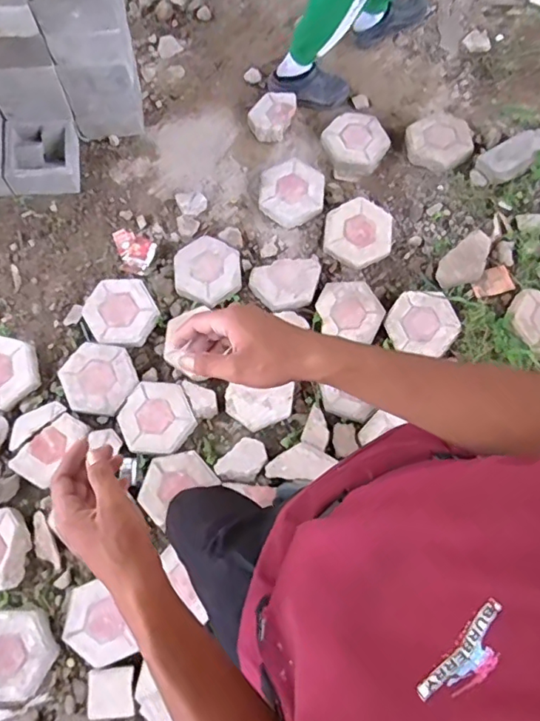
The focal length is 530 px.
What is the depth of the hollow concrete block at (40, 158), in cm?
165.1
